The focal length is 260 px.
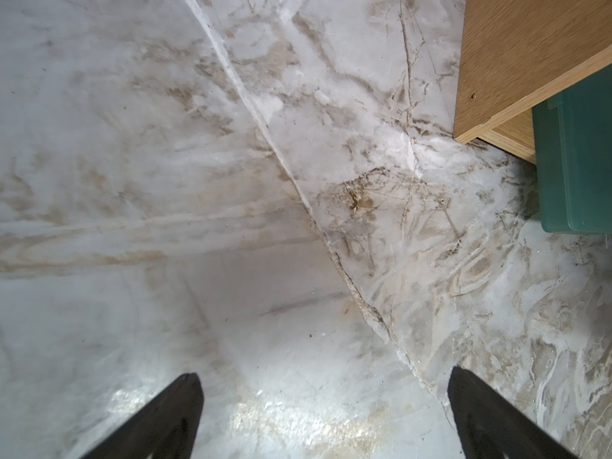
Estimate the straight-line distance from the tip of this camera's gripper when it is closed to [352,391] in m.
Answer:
0.080

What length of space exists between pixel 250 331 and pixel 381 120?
0.161 metres

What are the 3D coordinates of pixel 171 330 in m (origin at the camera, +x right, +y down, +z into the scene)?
(-0.069, 0.049, 0.139)

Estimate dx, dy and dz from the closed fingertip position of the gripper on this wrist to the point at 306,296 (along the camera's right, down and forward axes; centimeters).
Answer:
(-0.7, -1.5, 6.5)

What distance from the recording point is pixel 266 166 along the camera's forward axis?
6.37 inches

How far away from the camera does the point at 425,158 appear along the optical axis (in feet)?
0.638

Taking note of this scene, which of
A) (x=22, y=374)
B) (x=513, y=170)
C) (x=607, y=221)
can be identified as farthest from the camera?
(x=513, y=170)

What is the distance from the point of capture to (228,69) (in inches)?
6.43

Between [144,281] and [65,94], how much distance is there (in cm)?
9.5

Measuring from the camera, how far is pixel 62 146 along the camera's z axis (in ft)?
0.450

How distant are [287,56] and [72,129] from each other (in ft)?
0.409

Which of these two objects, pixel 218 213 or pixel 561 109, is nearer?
pixel 218 213

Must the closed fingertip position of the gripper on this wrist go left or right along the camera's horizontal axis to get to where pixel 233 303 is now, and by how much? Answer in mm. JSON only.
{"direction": "left", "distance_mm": 48}

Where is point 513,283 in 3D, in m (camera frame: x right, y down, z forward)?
(0.175, 0.042, 0.203)

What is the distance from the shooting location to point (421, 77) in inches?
7.98

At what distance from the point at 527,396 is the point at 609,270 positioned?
165mm

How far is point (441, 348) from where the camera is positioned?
0.178m

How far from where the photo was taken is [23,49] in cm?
13.8

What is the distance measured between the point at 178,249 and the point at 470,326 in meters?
0.208

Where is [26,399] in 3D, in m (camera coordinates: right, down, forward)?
(-0.123, 0.071, 0.122)

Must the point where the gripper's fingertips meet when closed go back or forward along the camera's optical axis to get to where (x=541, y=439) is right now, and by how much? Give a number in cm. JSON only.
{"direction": "back", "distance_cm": 3.8}

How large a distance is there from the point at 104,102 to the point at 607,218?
1.086 feet

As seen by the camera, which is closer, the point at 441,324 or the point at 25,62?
the point at 25,62

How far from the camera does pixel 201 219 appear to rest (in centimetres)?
14.9

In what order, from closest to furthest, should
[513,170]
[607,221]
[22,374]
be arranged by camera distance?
[22,374]
[607,221]
[513,170]

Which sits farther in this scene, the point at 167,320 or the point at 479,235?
the point at 479,235

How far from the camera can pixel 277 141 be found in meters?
0.166
